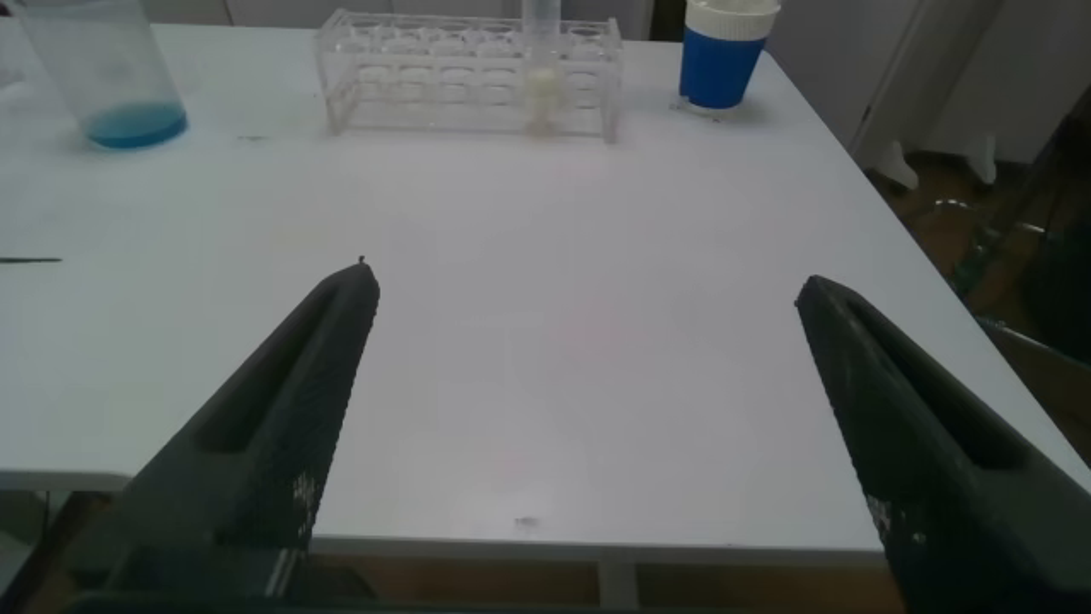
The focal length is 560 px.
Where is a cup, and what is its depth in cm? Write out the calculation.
Pixel: (728, 24)
Edge pixels: (684, 51), (757, 57)
Size in pixels = sqrt((757 - 684)**2 + (57 - 51)**2) = 73 px
Real size ~ 6.1 cm
Depth = focal length * real size / size in pixels = 560 * 6.1 / 73 = 46.8 cm
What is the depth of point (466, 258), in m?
0.35
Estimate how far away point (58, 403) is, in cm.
26.5
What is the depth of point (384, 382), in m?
0.28
